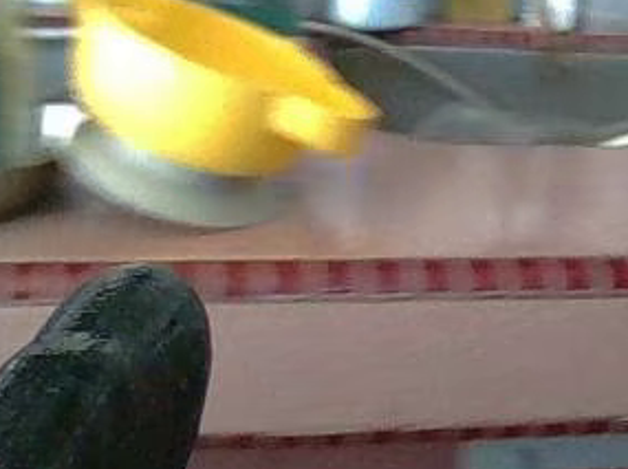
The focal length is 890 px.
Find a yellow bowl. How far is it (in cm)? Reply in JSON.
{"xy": [188, 80], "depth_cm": 33.1}
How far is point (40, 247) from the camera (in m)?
0.346
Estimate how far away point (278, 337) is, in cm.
34.6
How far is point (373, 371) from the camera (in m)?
0.359
